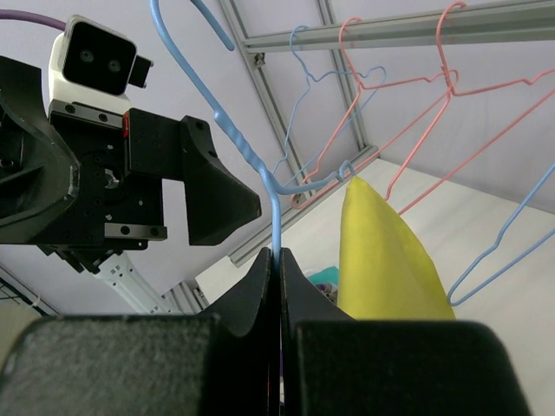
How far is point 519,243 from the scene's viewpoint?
27.23 inches

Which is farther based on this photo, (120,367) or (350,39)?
(350,39)

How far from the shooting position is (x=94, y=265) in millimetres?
550

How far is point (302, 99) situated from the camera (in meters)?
0.990

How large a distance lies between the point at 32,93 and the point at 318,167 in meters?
0.914

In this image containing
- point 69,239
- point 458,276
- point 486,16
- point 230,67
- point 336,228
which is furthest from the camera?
point 336,228

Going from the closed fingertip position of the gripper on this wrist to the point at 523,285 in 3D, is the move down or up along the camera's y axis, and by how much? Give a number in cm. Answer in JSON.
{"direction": "down", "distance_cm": 12.3}

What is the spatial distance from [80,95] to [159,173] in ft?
0.244

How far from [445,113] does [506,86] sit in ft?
0.552

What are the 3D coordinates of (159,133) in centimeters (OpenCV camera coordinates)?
(-9.1, -5.7, 25.3)

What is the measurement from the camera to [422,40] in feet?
1.308

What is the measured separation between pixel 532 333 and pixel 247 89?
2.545ft

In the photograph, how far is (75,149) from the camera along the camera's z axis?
0.222 metres

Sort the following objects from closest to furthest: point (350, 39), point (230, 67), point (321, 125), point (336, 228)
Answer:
1. point (350, 39)
2. point (230, 67)
3. point (336, 228)
4. point (321, 125)

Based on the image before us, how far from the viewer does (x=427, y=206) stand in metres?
0.875

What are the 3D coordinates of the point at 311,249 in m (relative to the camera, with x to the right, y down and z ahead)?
(0.082, 0.105, 0.915)

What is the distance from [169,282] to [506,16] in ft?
3.105

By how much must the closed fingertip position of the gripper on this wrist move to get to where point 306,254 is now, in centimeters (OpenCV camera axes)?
(6.9, 10.1, 75.8)

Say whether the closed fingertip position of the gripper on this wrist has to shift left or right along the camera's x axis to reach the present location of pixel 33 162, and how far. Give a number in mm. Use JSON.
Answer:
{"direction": "left", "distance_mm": 114}

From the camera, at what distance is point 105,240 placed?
0.701ft

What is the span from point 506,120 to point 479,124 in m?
0.059

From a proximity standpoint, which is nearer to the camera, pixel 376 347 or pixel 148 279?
pixel 376 347

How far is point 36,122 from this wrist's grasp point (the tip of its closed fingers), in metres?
0.126

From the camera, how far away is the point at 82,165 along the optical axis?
0.214 meters

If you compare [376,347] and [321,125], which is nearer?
[376,347]

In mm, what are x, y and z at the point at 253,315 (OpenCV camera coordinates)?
(-6, 23, 75)

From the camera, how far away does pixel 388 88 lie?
0.928 metres
